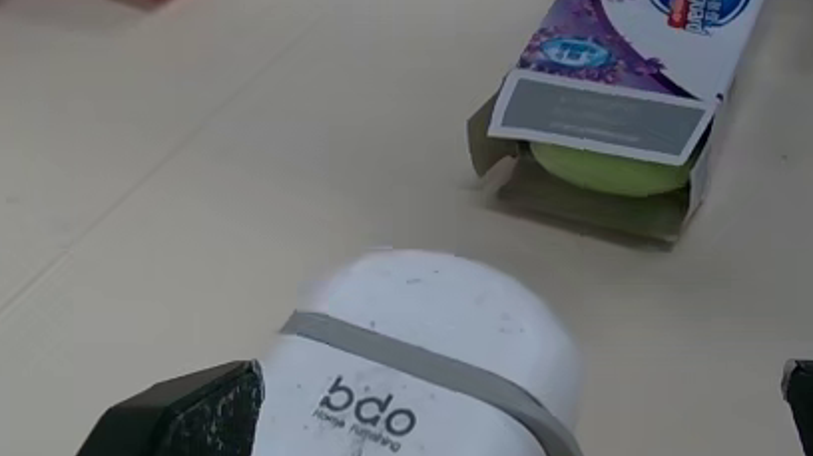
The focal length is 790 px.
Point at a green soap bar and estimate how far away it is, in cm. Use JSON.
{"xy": [610, 166], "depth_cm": 21.7}
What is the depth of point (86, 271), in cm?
23.9
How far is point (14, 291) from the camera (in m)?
0.236
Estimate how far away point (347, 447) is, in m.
0.144
